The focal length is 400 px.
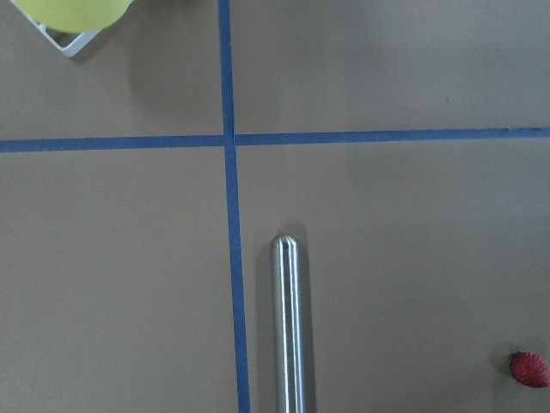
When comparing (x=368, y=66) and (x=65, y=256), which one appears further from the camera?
(x=368, y=66)

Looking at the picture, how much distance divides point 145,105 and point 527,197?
36.4 centimetres

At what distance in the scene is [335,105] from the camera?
361 millimetres

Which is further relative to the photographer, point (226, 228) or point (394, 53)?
point (394, 53)

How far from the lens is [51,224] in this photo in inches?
12.82

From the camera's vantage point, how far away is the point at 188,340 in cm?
33.7

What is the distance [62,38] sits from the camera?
1.051ft

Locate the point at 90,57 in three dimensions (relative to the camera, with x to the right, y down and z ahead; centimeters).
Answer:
(-15.4, -12.7, 33.3)

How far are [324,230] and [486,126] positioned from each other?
187 mm

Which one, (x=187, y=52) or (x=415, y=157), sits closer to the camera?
(x=187, y=52)

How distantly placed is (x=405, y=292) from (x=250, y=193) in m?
0.168

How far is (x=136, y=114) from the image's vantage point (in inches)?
13.27

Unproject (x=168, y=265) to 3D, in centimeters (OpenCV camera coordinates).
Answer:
(-9.0, 4.8, 33.7)

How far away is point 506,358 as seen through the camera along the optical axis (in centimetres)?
37.7

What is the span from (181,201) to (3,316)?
16.7 cm

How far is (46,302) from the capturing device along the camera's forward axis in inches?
12.72

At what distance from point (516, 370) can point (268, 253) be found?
0.253 metres

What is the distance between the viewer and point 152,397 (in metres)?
0.332

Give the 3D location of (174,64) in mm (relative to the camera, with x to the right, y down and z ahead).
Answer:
(-87, -123, 343)

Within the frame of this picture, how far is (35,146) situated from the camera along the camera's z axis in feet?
1.069

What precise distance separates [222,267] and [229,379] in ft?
0.315
